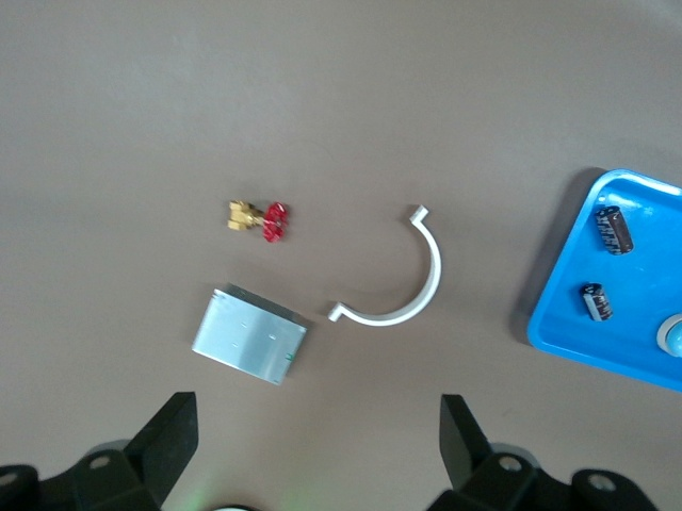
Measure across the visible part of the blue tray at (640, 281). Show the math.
True size ≈ 26.3 cm
Edges: (602, 367), (656, 181)
Size in the image = √((656 − 602)² + (367 − 181)²) = 194 px
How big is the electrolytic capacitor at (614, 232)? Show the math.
True size ≈ 6.5 cm
Edges: (606, 208), (621, 254)
Size in the image = √((621 − 606)² + (254 − 208)²) = 48 px
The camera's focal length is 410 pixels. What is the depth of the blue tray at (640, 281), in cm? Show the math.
Depth = focal length × true size / size in the image = 410 × 26.3 / 194 = 55.6 cm
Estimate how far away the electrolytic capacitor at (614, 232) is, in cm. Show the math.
Depth = focal length × true size / size in the image = 410 × 6.5 / 48 = 55.5 cm
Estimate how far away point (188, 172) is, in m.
0.54
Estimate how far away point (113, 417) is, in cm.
63.3
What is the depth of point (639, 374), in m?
0.59
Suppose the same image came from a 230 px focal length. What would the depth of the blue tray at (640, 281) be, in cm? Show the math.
Depth = focal length × true size / size in the image = 230 × 26.3 / 194 = 31.2 cm
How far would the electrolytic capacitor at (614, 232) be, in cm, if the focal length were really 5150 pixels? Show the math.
Depth = focal length × true size / size in the image = 5150 × 6.5 / 48 = 697.4 cm
